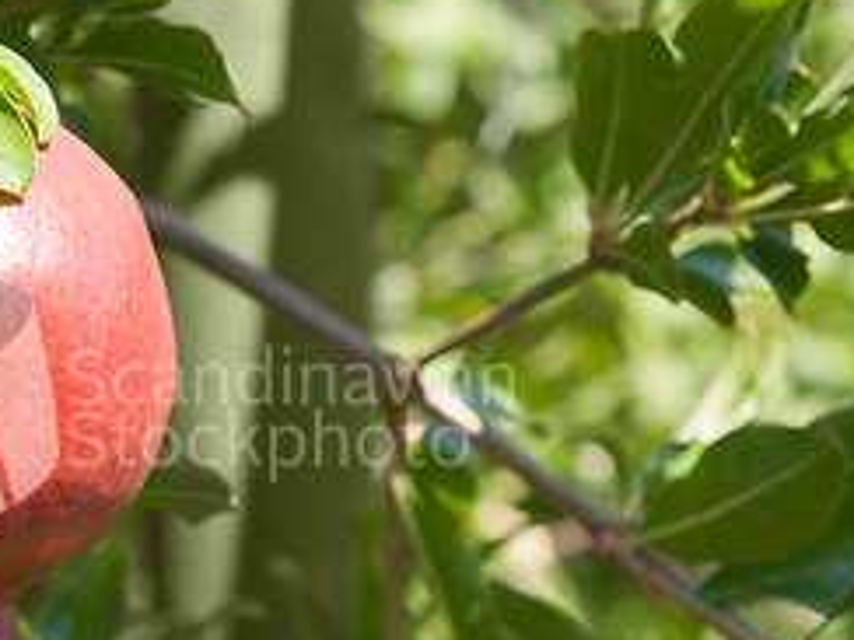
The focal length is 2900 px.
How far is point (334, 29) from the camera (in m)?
0.723
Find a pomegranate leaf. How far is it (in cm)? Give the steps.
Pixel: (750, 498)
Edge pixels: (638, 540), (848, 463)
Apparent span = √((848 - 638)² + (540 - 463)²) = 224 px
True span ≈ 4.1 cm
Depth = focal length × true span / apparent span = 2900 × 4.1 / 224 = 53.1 cm
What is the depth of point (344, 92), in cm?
72.9
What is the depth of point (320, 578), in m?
0.705
